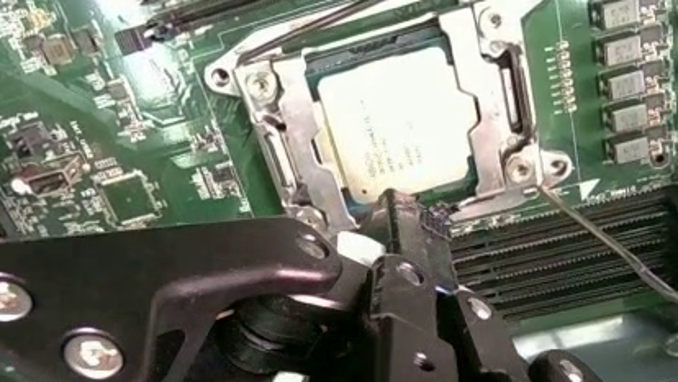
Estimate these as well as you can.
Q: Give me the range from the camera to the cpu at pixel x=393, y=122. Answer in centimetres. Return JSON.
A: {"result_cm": 19.4}
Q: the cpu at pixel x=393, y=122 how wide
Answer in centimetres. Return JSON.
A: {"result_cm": 4.3}
